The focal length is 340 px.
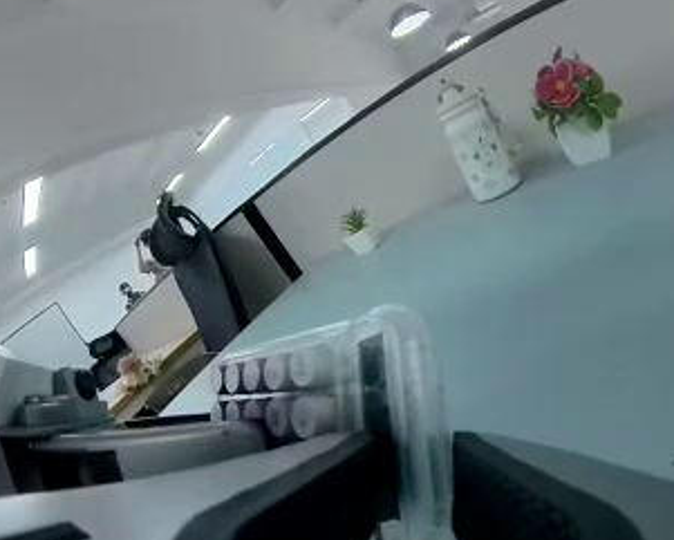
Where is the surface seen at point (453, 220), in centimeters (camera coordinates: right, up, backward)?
(17.9, 7.7, -49.9)

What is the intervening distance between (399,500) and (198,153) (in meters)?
6.24

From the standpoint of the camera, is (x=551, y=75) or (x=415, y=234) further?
(x=415, y=234)

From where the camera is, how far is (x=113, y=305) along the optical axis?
508.3cm

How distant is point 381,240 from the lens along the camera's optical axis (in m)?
0.66

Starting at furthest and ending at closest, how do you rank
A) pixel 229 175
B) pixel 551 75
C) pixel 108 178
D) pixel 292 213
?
pixel 229 175, pixel 108 178, pixel 292 213, pixel 551 75

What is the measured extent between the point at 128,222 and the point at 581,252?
255.78 inches

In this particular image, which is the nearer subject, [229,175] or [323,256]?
[323,256]

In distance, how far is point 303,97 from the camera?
4096mm

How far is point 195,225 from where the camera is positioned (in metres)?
0.99

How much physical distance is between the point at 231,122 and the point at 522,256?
5.72 metres

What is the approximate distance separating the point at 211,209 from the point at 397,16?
191.31 inches

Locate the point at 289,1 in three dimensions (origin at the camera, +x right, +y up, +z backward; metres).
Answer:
(-0.734, 3.293, -3.603)

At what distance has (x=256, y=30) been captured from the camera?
356.1 cm

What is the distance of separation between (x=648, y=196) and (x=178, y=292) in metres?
1.43

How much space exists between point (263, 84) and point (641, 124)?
12.781ft

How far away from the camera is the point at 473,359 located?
208mm

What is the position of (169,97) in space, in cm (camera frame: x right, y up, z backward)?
(-155.1, 149.8, -279.4)

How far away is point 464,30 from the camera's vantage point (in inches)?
186.81

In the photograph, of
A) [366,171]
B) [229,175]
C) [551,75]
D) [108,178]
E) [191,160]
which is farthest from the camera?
[229,175]

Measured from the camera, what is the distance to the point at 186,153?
17.345 ft

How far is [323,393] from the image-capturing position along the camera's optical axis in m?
0.12

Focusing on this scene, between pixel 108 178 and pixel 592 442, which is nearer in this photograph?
pixel 592 442
